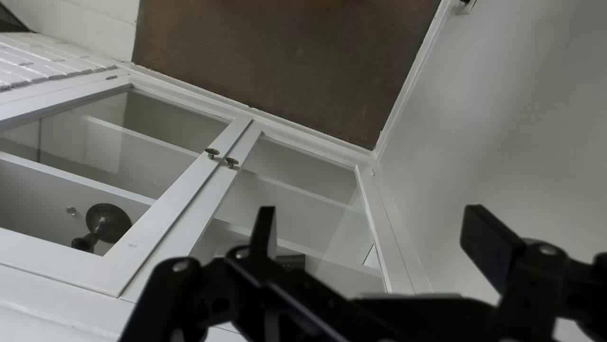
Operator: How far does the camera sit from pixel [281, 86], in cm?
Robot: 84.1cm
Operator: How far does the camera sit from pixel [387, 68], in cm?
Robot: 81.2cm
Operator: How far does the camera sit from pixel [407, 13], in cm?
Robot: 76.6cm
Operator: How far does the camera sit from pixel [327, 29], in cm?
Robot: 78.6cm
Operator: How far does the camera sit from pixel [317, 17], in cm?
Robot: 77.9cm
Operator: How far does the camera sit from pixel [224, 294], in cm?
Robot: 11.2cm
